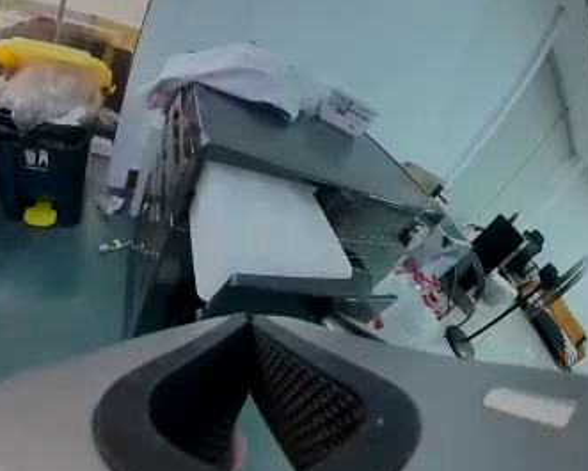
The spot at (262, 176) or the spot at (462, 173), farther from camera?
It would be the spot at (462, 173).
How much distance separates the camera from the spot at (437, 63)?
I'd say 120.5cm.
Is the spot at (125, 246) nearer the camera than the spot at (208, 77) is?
no
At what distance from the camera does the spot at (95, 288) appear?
I'd estimate 80.3cm.
